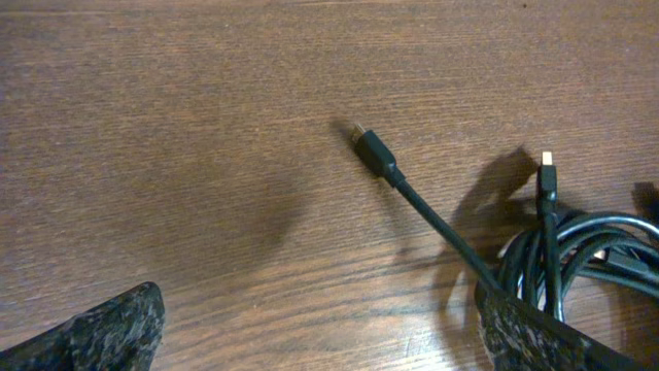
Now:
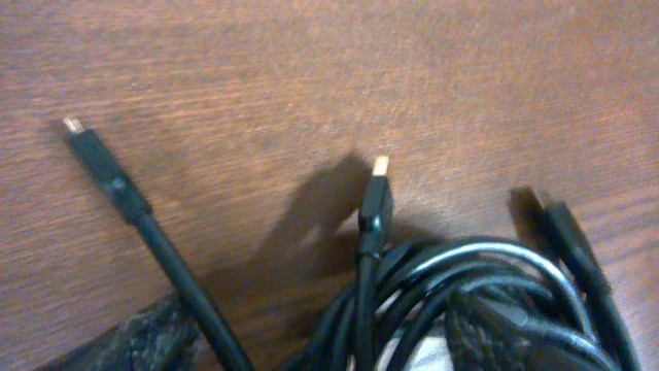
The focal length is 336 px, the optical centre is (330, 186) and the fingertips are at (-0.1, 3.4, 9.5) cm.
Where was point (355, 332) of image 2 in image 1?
[546, 256]
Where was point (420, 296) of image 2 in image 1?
[577, 243]
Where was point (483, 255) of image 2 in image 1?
[615, 225]
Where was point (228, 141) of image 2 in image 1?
[447, 129]
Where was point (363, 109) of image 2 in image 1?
[534, 114]
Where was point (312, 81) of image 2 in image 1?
[500, 91]
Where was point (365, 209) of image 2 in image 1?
[544, 184]
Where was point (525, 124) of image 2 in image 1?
[656, 133]
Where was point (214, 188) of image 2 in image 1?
[439, 158]
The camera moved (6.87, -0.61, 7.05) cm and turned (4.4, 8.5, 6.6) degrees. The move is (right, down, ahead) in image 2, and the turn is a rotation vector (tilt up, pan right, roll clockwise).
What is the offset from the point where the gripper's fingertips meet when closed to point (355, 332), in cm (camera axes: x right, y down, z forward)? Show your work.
Match in image 1: (546, 256)
Lens distortion: small
Without the rotation = (546, 256) rotated by (-4.4, -8.5, -6.6) degrees = (491, 256)
Shift in x = 491 - 355 = 136 px
Pixels from centre = 491 - 330 = 161 px
Depth = (focal length * move right - pixels from centre * move ahead) / shift = (336 * 6.87 - 161 * 7.05) / 136 = (2308.32 - 1135.05) / 136 = 1173.27 / 136 = 8.6 cm
Right of the camera = (x - centre x) * depth / focal length = (355 - 330) * 8.6 / 336 = 0.6 cm
Down from the camera = (y - centre y) * depth / focal length = (332 - 186) * 8.6 / 336 = 3.7 cm
From the fingertips = (right, down, depth) - fingertips = (0.6, 3.7, 8.6) - (-0.1, 3.4, 9.5) = (0.7, 0.3, -0.9) cm
Between the fingers? yes
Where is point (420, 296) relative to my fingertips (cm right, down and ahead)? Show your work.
Match in image 1: (577, 243)
Lens distortion: small
Without the rotation = (577, 243) rotated by (-4.4, -8.5, -6.6) degrees = (515, 239)
Shift in x = 515 - 420 = 95 px
Pixels from centre = 515 - 330 = 185 px
Depth = (focal length * move right - pixels from centre * move ahead) / shift = (336 * 6.87 - 185 * 7.05) / 95 = (2308.32 - 1304.25) / 95 = 1004.07 / 95 = 10.6 cm
Right of the camera = (x - centre x) * depth / focal length = (420 - 330) * 10.6 / 336 = 2.8 cm
Down from the camera = (y - centre y) * depth / focal length = (296 - 186) * 10.6 / 336 = 3.5 cm
From the fingertips = (right, down, depth) - fingertips = (2.8, 3.5, 10.6) - (-0.1, 3.4, 9.5) = (2.9, 0.1, 1.1) cm
Between the fingers? maybe
